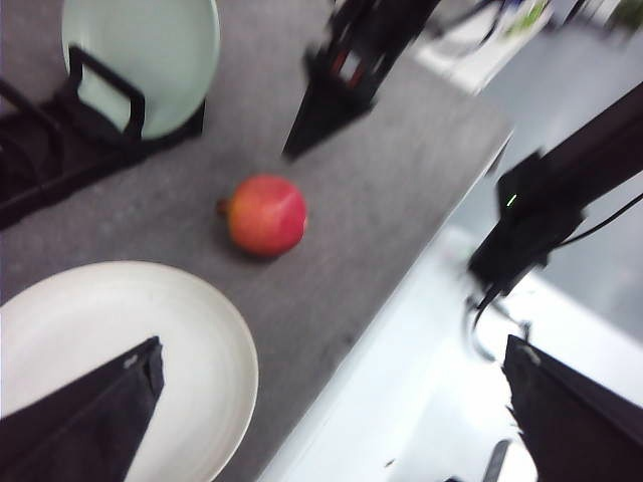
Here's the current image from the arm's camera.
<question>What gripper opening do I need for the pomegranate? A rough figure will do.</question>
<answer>Approx. 3 inches.</answer>
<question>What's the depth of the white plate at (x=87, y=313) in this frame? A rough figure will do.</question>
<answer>Approx. 15 inches.</answer>
